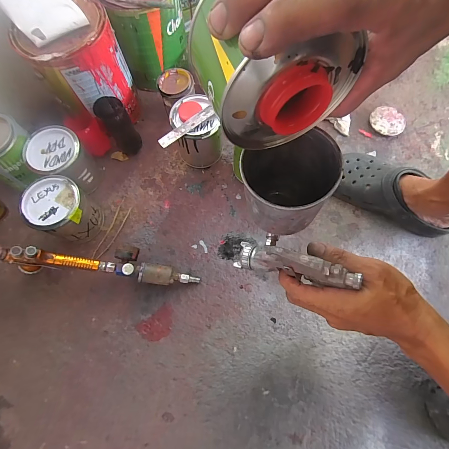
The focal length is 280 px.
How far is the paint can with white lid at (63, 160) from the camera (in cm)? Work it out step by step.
Opposite edges: (23, 147), (99, 176)
Physical span ≈ 16.7 cm
Apparent span = sqrt((99 - 23)^2 + (176 - 147)^2) = 81 px
Depth = focal length * physical span / apparent span = 280 * 16.7 / 81 = 57.7 cm
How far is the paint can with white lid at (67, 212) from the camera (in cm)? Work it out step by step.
Opposite edges: (19, 212), (103, 212)
Physical span ≈ 16.1 cm
Apparent span = 103 - 19 = 84 px
Depth = focal length * physical span / apparent span = 280 * 16.1 / 84 = 53.7 cm
